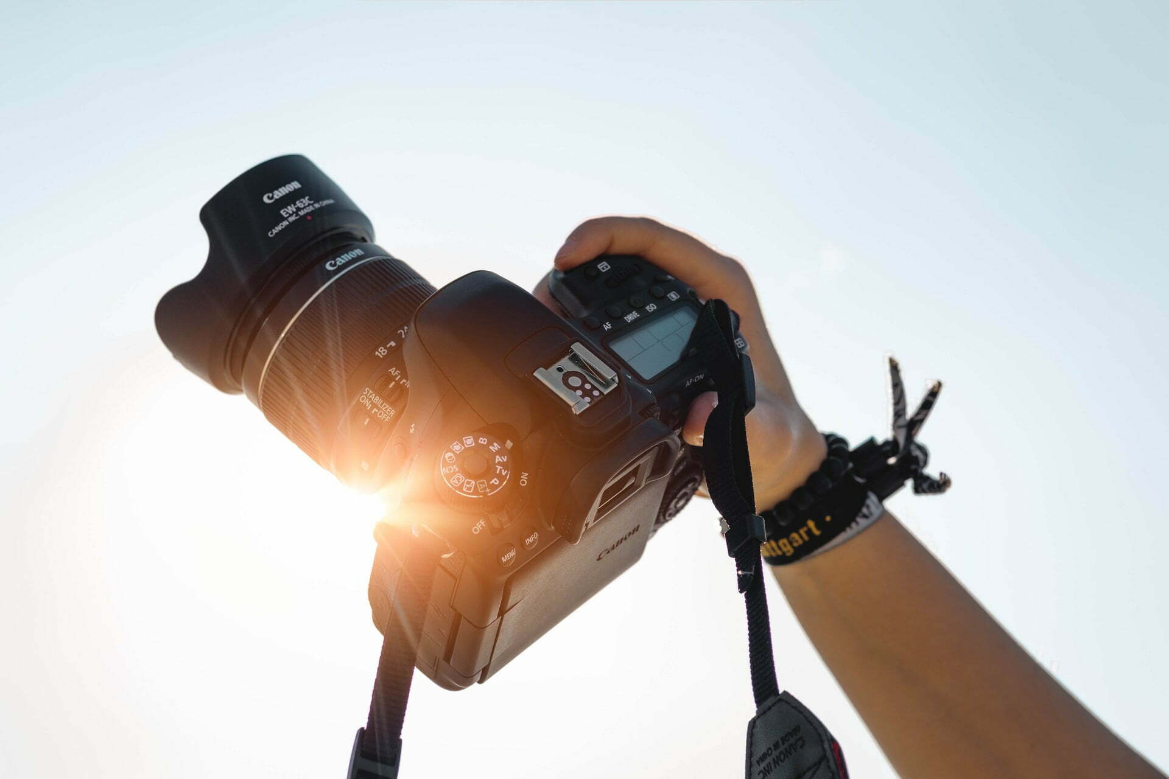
### From the camera, how far is the black nylon strap seen at (735, 479), in centimetres? Leave out the unit.
33.9

### The dslr camera seen at (455, 398): how wide, in centimetres? Leave out the unit.
12.6

### 3 cm of clearance, enough for the control dial seen at (476, 466)? True or false?
True

### For my lab report, what is the width of the black nylon strap seen at (735, 479), in centimetres? Leave out the unit.
1.2

### Estimate the actual length of the focus ring seen at (336, 348). [centimetres] Leave out the unit.
7.4

